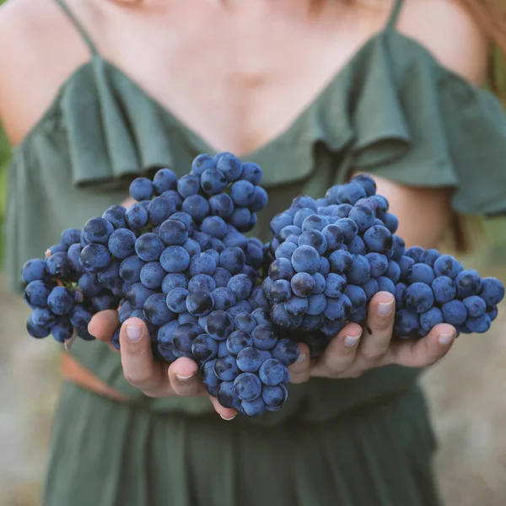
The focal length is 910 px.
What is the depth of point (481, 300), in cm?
63.6
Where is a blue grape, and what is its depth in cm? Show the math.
Position in the image: (158, 309)
Endpoints: (149, 296), (165, 323)
Span in pixels = √((165 − 149)² + (323 − 296)²) = 31 px
Actual span ≈ 2.1 cm
Depth = focal length × actual span / span in pixels = 910 × 2.1 / 31 = 61.6 cm
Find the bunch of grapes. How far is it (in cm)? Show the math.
Position in the image: (364, 267)
Endpoints: (270, 247), (497, 303)
Span in pixels = √((497 − 270)² + (303 − 247)²) = 234 px
Actual span ≈ 15.7 cm
Depth = focal length × actual span / span in pixels = 910 × 15.7 / 234 = 61.1 cm
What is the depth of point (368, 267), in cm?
60.2
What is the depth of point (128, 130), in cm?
87.6
